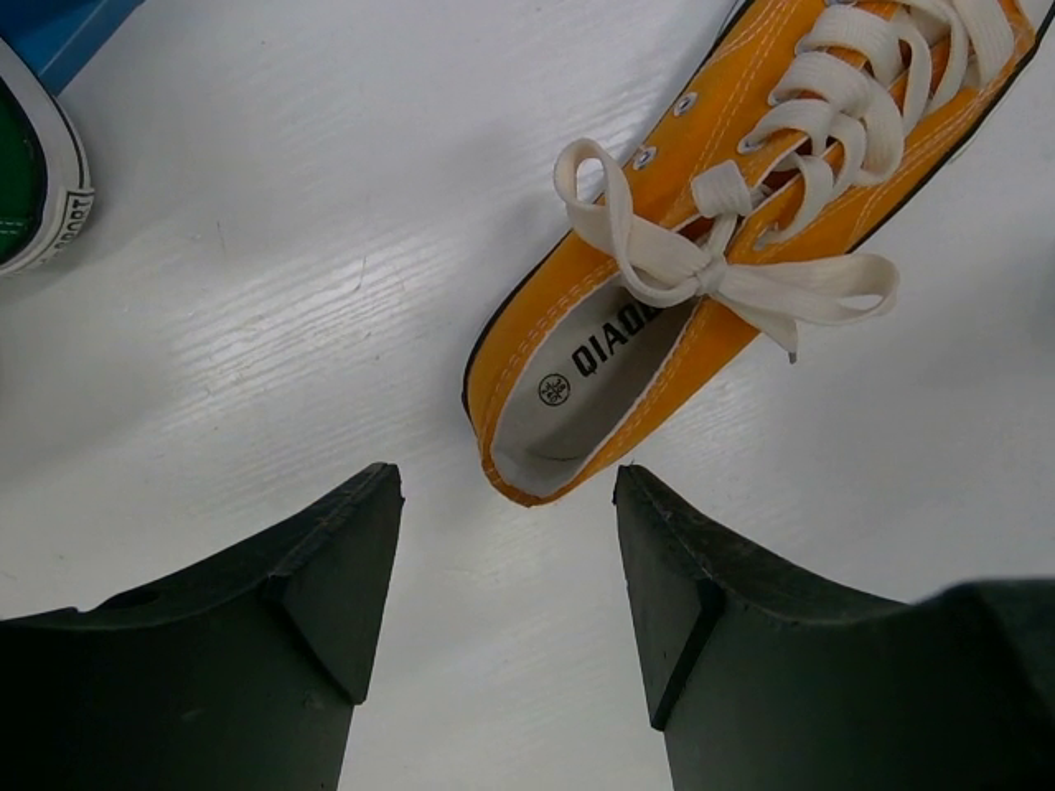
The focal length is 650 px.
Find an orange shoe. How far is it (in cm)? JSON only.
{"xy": [826, 107], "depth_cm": 15.8}
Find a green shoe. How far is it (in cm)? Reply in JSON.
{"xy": [45, 185], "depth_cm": 18.2}
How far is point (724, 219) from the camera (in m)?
0.159
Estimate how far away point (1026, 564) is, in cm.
26.3
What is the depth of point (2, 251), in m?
0.180
